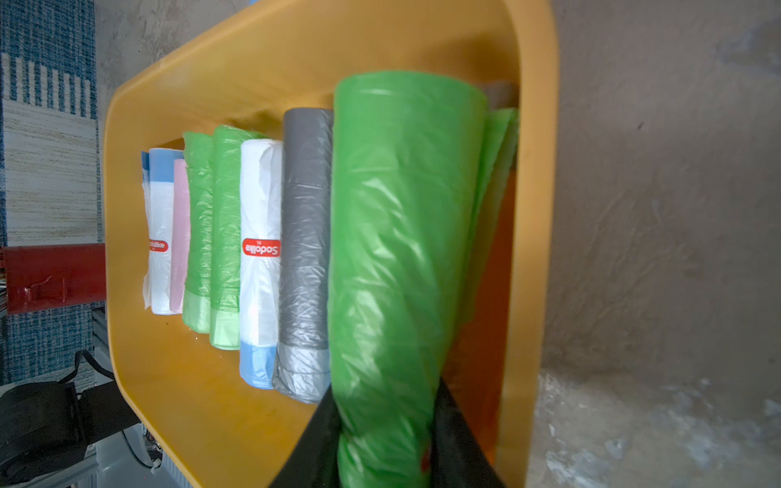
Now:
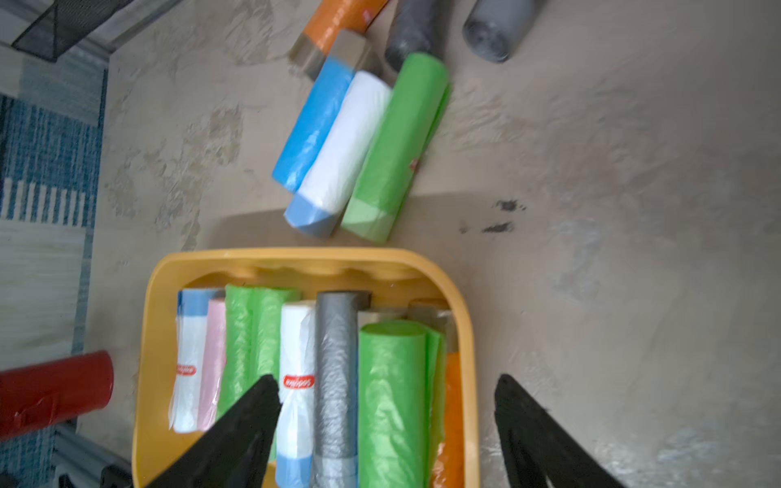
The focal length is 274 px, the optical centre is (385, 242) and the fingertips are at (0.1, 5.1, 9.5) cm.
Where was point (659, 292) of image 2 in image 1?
out of view
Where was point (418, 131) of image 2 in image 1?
out of view
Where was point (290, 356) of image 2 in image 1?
[249, 211]
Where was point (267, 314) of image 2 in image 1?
[227, 161]
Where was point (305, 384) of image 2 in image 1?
[269, 251]
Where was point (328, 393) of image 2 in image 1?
[294, 258]
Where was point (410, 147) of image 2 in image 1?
out of view
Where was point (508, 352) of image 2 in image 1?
[599, 202]
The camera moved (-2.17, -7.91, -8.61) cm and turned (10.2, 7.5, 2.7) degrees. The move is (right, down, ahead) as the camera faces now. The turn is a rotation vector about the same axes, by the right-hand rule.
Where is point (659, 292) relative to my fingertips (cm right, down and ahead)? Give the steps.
In image 1: out of view, so can't triangulate
Depth by eye ≈ 18.0 cm
Right of the camera ≈ 18.2 cm
Down from the camera ≈ 3.1 cm
From the fingertips = (right, down, depth) - fingertips = (18.2, 3.1, 18.0) - (0.1, 5.1, 9.5) = (18.1, -2.0, 8.5) cm
Between the fingers? no
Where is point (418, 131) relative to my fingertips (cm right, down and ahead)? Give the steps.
In image 1: out of view, so can't triangulate
Depth by eye ≈ 23.5 cm
Right of the camera ≈ 2.9 cm
Down from the camera ≈ -8.9 cm
From the fingertips = (right, down, depth) - fingertips = (2.9, -8.9, 23.5) - (0.1, 5.1, 9.5) = (2.8, -14.0, 14.0) cm
Between the fingers? no
